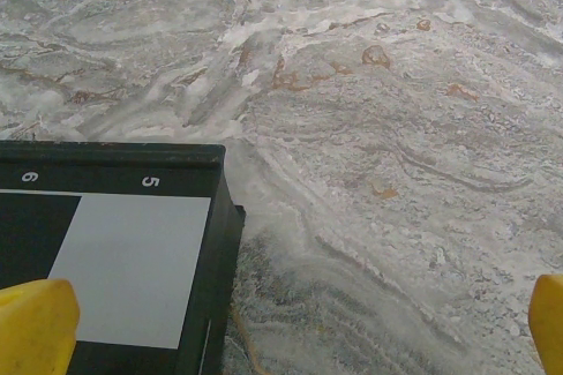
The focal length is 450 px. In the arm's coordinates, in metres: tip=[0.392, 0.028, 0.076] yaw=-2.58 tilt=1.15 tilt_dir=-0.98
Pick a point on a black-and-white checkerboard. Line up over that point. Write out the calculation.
Black-and-white checkerboard: at (69, 248)
Spot straight below the gripper: (312, 372)
Offset right in the image ≈ -0.064 m
Offset up in the image ≈ 0.022 m
Image right, in the arm's axes = (cos(yaw), sin(yaw)) = (cos(-2.58), sin(-2.58)) = (-0.846, -0.533)
Image up, in the arm's axes = (-sin(yaw), cos(yaw)) = (0.533, -0.846)
Move = offset right · image right + offset up · image up = -0.064 · (-0.846, -0.533) + 0.022 · (0.533, -0.846) = (0.066, 0.016) m
Goal = tip + move = (0.392, 0.028) + (0.066, 0.016) = (0.458, 0.044) m
Distance to move = √(0.066² + 0.016²) = 0.068 m
Lined up already (within 0.02 m)? 0.068 ≥ 0.02, so no
